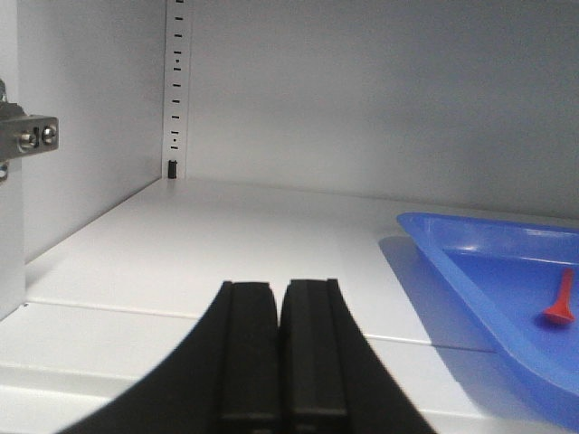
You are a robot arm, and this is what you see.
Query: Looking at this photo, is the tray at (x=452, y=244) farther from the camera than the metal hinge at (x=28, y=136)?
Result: yes
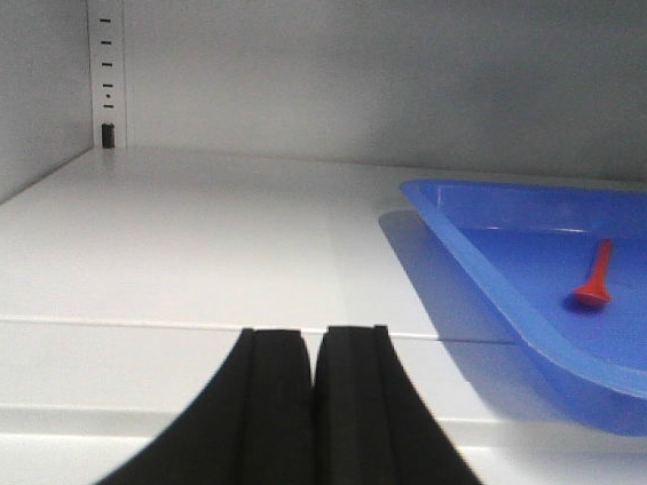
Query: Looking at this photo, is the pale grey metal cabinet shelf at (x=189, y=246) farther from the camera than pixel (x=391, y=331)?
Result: yes
